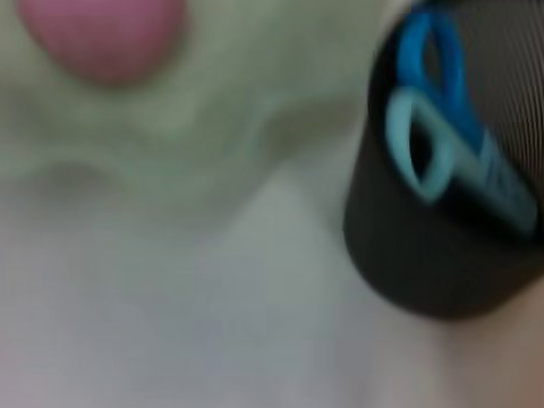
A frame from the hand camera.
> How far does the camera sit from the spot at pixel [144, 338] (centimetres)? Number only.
27.0
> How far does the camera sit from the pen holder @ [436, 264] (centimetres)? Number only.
21.2
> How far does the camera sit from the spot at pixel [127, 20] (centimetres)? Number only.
26.2
